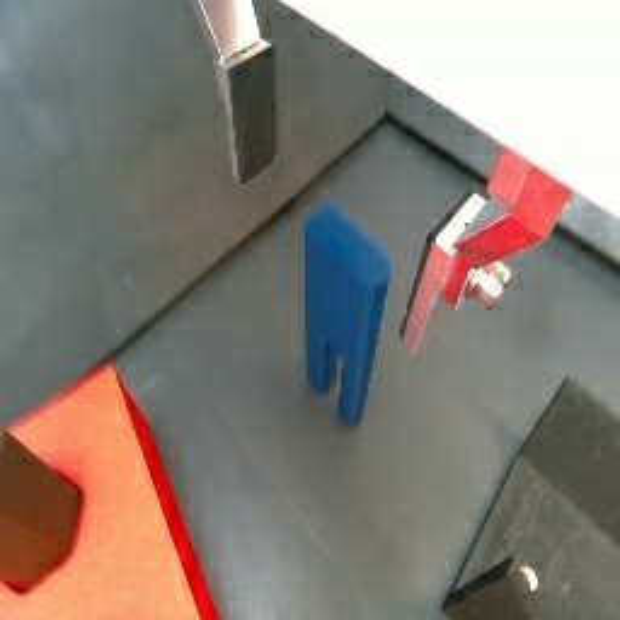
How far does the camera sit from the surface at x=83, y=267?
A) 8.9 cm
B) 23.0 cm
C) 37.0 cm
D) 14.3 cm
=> B)
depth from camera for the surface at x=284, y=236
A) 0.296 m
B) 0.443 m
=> A)
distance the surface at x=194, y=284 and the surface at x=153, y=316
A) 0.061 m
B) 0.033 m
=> B)
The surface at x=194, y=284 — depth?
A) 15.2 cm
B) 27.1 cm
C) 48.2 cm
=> B)
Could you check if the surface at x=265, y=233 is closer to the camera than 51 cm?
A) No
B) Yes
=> B)
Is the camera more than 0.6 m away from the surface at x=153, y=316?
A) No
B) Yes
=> A)
